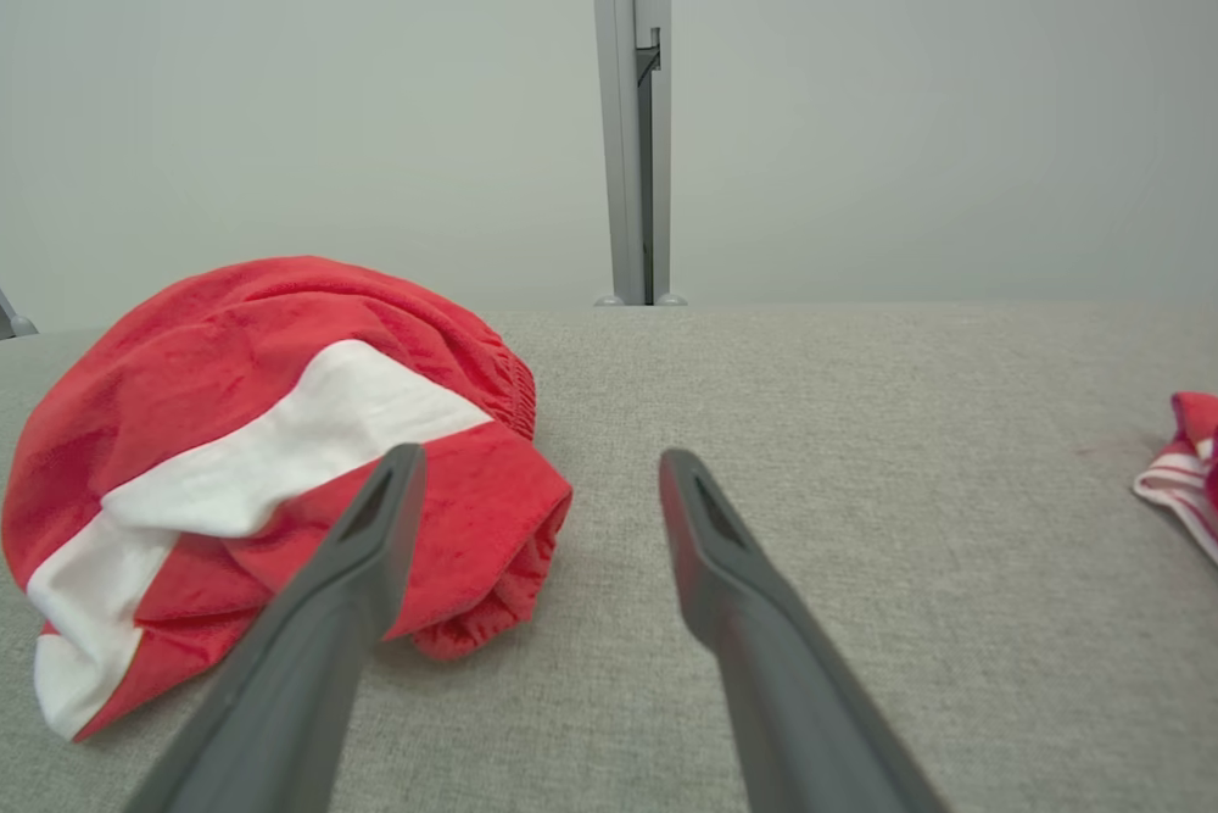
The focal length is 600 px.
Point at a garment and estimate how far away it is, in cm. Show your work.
Position in the image: (260, 428)
Edges: (1, 537), (534, 420)
Size in pixels = √((534 - 1)² + (537 - 420)²) = 546 px
True size ≈ 16.6 cm
Distance from the camera = focal length · true size / size in pixels = 600 · 16.6 / 546 = 18.2 cm
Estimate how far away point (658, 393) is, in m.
0.282
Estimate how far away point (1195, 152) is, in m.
0.485
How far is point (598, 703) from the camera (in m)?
0.160
